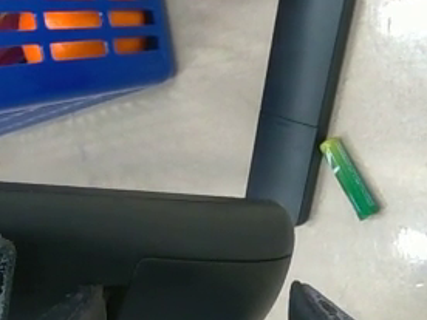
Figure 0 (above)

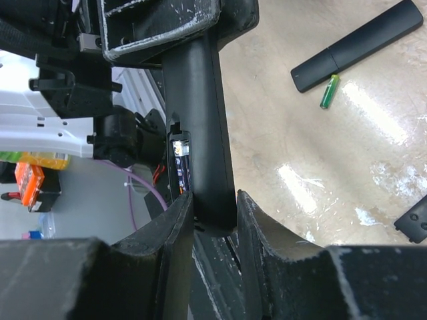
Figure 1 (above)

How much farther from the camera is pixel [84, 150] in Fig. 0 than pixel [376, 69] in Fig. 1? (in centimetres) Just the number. 14.9
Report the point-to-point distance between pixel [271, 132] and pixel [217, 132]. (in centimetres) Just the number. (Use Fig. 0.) 5.1
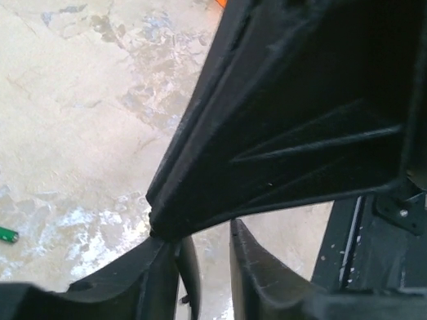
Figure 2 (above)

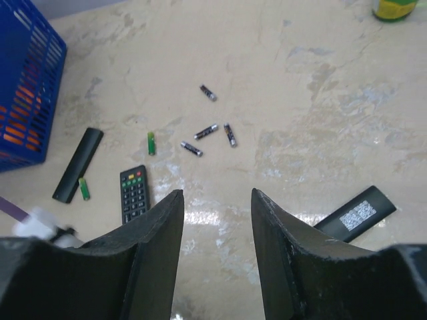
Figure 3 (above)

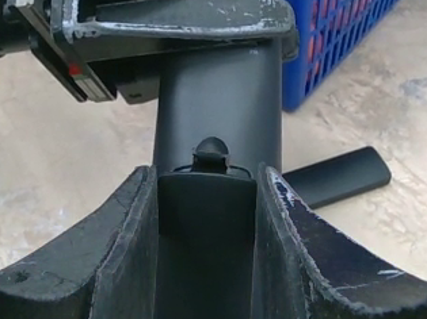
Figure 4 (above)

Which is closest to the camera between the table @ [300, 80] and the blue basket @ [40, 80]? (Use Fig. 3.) table
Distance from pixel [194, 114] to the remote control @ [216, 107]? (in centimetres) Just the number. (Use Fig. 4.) 0.8
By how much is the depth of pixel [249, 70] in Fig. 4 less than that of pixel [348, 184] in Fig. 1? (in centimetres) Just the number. 11.5
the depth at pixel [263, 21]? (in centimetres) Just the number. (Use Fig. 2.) 7.1
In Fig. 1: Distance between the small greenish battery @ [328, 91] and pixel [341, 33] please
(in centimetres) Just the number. 8.4
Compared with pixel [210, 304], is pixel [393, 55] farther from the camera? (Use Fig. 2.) Nope
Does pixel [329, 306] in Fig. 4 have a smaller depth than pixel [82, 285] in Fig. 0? Yep
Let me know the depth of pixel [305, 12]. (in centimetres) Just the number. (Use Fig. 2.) 6.0
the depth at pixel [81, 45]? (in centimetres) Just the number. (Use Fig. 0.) 32.5
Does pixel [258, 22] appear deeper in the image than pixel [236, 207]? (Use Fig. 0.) Yep
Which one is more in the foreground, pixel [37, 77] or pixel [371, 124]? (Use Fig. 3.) pixel [371, 124]
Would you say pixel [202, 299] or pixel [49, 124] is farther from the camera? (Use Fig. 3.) pixel [49, 124]
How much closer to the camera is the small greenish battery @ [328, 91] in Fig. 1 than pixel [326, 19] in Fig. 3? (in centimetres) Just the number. 12.9
